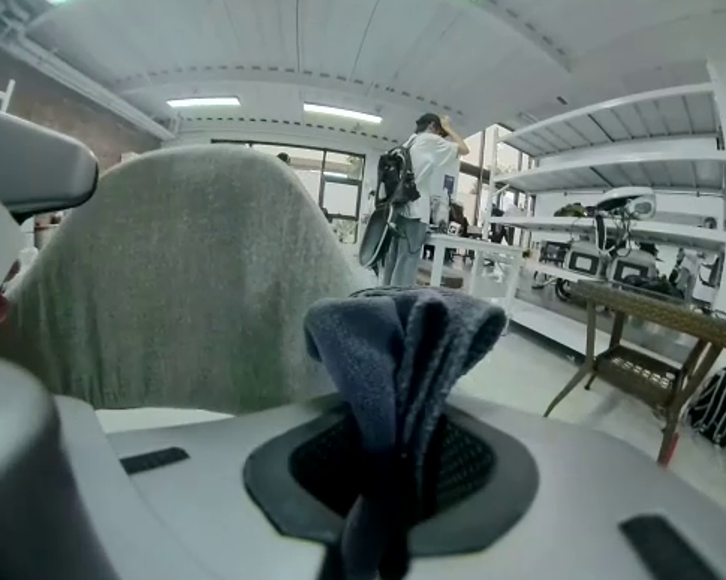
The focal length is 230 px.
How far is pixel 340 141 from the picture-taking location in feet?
14.344

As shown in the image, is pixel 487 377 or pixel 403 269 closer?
pixel 487 377

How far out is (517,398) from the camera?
1.003 meters

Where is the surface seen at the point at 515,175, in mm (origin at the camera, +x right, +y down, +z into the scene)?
(1358, -1044, 1611)

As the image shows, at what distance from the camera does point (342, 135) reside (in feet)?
14.166

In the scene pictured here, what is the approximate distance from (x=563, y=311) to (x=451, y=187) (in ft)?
14.459

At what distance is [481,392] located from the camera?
109.0 centimetres

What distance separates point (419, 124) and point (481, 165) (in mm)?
5350

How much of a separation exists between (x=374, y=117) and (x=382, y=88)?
447mm

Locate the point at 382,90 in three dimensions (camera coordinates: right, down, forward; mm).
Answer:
(192, -2917, 2614)

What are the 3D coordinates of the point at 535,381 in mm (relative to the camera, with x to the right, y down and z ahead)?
(1042, 590, 1102)

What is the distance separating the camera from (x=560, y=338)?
1279mm

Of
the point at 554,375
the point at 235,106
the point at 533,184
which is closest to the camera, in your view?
the point at 554,375

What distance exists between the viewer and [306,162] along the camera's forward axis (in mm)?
4455

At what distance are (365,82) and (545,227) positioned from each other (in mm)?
3048

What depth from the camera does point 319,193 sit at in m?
4.742

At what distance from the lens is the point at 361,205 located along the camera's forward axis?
501.2cm

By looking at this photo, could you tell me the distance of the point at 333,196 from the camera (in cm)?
485.9

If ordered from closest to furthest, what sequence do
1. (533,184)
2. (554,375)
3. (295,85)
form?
1. (554,375)
2. (533,184)
3. (295,85)

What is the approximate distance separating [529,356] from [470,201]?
219.89 inches

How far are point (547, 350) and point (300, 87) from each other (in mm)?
4224

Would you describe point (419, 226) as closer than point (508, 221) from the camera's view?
Yes

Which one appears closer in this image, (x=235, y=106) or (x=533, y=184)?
(x=533, y=184)
